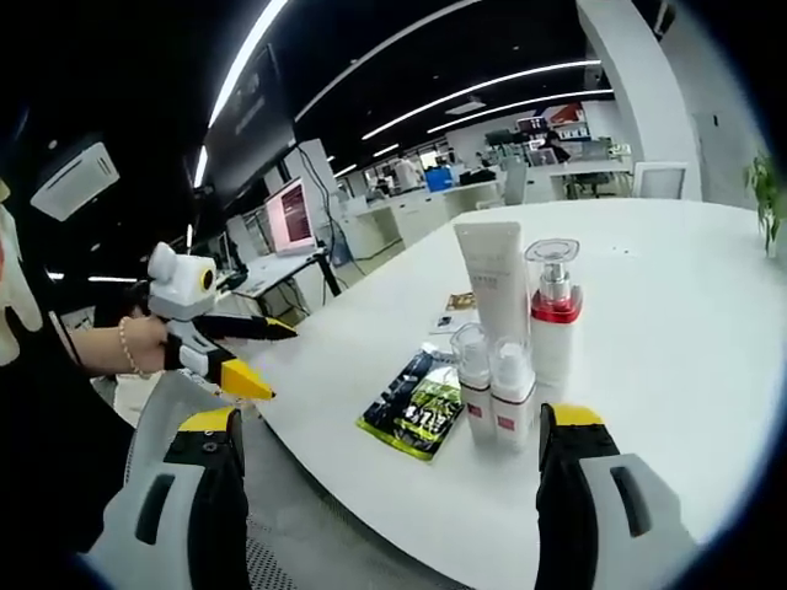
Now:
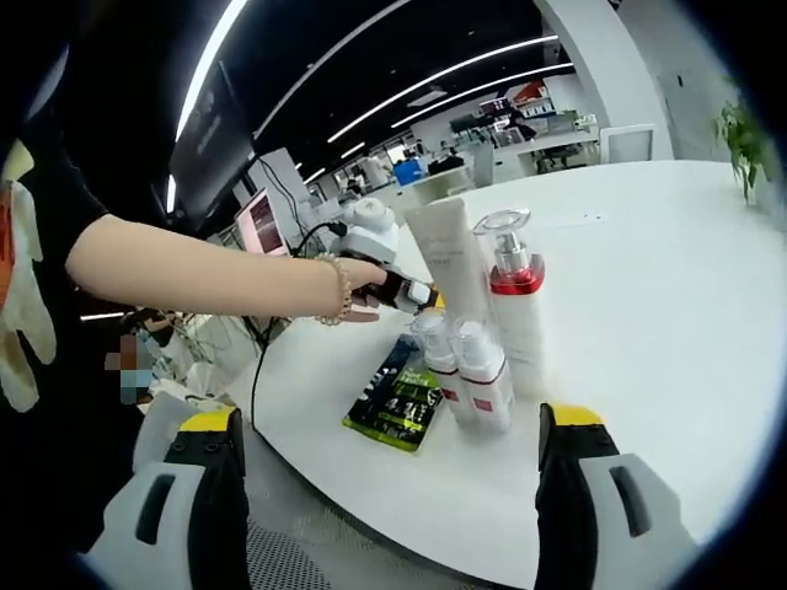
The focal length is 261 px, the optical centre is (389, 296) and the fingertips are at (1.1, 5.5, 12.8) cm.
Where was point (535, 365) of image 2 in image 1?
[558, 389]
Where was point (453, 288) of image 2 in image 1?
[496, 307]
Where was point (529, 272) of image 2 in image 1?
[569, 302]
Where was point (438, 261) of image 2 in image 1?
[484, 279]
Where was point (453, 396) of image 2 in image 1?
[477, 411]
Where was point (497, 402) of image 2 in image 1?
[520, 423]
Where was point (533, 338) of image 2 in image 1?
[561, 364]
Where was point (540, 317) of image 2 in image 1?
[572, 346]
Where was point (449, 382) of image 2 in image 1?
[477, 398]
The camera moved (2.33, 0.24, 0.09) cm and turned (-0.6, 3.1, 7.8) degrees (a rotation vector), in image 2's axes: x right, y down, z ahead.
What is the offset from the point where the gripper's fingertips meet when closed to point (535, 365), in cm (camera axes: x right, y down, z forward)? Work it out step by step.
Match in image 1: (558, 389)
Lens distortion: too large to triangulate
Estimated depth ≈ 18.5 cm
Right of the camera ≈ 12.0 cm
Down from the camera ≈ 5.7 cm
From the fingertips = (right, down, depth) − fingertips = (12.0, 5.7, 18.5) − (1.1, 5.5, 12.8) = (10.9, 0.2, 5.7) cm
Between the fingers? no
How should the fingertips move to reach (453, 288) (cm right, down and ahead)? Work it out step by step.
Match in image 1: (496, 307)
Lens distortion: too large to triangulate
Estimated depth ≈ 20.5 cm
Right of the camera = (x − centre x) × depth / focal length = (453 − 389) × 20.5 / 261 = 5.0 cm
Down from the camera = (y − centre y) × depth / focal length = (288 − 296) × 20.5 / 261 = -0.6 cm
From the fingertips = (right, down, depth) − fingertips = (5.0, -0.6, 20.5) − (1.1, 5.5, 12.8) = (3.9, -6.1, 7.7) cm
Between the fingers? no
